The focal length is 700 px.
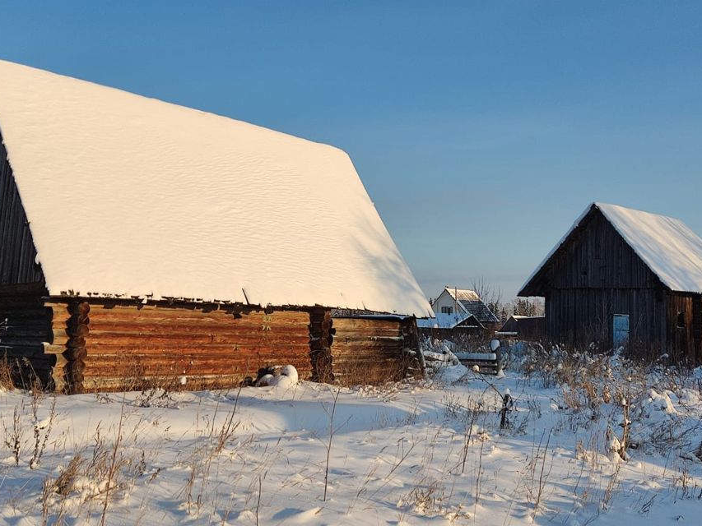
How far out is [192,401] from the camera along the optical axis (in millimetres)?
11413

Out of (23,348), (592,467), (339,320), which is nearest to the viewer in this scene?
(592,467)

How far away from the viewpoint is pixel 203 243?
14.2m

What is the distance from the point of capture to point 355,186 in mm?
21345

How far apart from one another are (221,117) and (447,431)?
13.4 meters

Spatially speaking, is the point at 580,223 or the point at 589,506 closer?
the point at 589,506

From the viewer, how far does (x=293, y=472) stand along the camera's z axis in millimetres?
6303

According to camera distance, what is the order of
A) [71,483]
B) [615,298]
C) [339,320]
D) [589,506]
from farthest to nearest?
1. [615,298]
2. [339,320]
3. [589,506]
4. [71,483]

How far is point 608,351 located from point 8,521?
20769 millimetres

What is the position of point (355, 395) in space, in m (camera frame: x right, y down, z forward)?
(0.09, 2.52, 13.28)

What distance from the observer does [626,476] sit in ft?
24.4

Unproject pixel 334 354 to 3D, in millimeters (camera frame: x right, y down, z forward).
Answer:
(-379, 2117, 16165)

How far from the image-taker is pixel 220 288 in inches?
523

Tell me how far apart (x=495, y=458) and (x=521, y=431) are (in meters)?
1.75

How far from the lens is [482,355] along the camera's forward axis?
19.8 m

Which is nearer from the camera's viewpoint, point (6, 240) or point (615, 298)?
point (6, 240)

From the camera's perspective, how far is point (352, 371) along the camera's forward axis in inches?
643

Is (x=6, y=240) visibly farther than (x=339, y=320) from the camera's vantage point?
No

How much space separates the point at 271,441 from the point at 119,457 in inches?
77.8

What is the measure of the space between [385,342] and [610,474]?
10365 mm

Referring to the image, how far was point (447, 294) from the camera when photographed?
228 feet

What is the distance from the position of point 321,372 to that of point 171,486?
33.6 ft

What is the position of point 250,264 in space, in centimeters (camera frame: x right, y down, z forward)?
(-208, 3, 1452)
